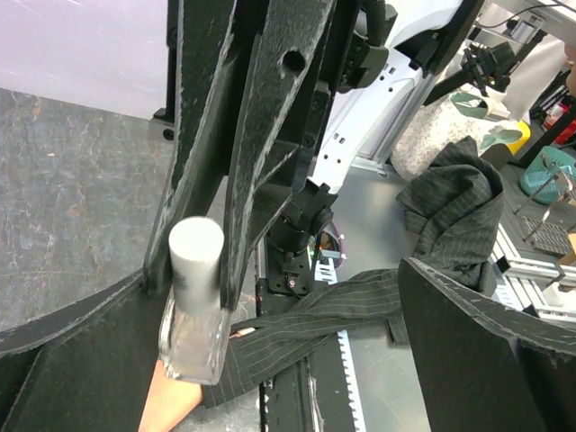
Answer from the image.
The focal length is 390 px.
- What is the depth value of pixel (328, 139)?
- Pixel (328, 139) lies at roughly 510 mm from the camera.
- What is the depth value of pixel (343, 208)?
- Pixel (343, 208) lies at roughly 756 mm from the camera.
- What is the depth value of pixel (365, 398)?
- Pixel (365, 398) lies at roughly 502 mm from the camera.
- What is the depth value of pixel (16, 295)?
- Pixel (16, 295) lies at roughly 450 mm from the camera.
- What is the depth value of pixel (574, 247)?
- Pixel (574, 247) lies at roughly 2232 mm from the camera.
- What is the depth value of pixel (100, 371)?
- Pixel (100, 371) lies at roughly 91 mm from the camera.
